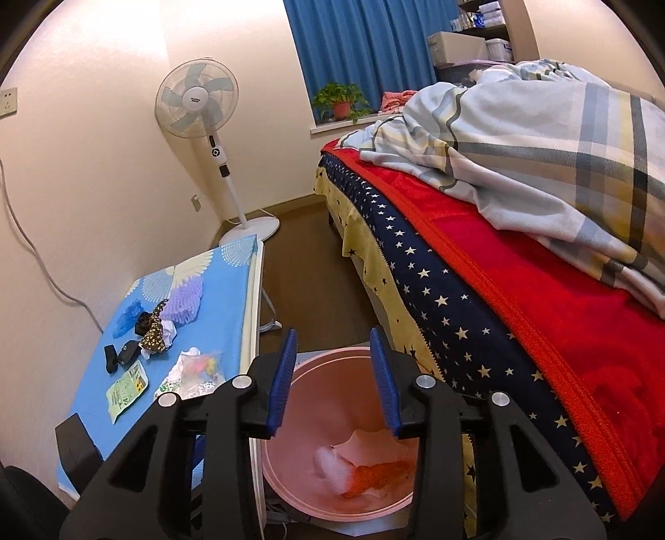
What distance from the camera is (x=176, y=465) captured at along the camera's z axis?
4.5cm

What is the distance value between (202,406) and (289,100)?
5.309ft

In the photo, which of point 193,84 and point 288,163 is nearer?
point 193,84

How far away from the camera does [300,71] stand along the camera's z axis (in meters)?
1.163

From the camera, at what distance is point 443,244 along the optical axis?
0.846 feet

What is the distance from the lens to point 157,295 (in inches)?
21.86

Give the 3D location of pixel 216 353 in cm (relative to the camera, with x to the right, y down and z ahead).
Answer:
(-18.2, 12.6, 35.9)

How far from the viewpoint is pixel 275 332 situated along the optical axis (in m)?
0.841

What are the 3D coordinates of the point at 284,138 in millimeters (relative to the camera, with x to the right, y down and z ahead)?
(-290, -826, 1394)

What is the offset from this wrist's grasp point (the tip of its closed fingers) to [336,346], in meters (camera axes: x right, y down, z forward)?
(0.010, 0.182, 0.618)

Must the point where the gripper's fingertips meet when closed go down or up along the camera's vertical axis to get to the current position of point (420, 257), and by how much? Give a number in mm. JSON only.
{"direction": "up", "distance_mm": 54}

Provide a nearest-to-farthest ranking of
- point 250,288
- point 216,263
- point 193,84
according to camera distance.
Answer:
point 250,288
point 216,263
point 193,84

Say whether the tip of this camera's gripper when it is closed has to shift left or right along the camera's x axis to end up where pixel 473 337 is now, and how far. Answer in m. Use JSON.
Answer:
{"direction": "right", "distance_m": 0.115}

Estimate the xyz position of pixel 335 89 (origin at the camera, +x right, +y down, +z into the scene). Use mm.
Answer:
(23, -1266, 1425)

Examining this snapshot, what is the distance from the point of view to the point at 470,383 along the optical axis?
0.639ft

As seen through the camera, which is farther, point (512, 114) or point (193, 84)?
point (193, 84)

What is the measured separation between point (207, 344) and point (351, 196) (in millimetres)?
414

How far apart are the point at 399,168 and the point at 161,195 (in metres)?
0.997

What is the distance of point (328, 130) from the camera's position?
1421 millimetres

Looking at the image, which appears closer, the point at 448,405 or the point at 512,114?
the point at 448,405

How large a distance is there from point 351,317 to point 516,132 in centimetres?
71.5

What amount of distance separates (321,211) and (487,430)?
1560mm

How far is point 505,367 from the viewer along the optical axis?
0.485ft

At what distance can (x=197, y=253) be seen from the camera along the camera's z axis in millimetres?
1177

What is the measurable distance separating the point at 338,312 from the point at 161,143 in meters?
1.154

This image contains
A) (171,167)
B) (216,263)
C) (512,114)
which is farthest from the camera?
(171,167)

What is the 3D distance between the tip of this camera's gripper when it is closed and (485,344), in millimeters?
129
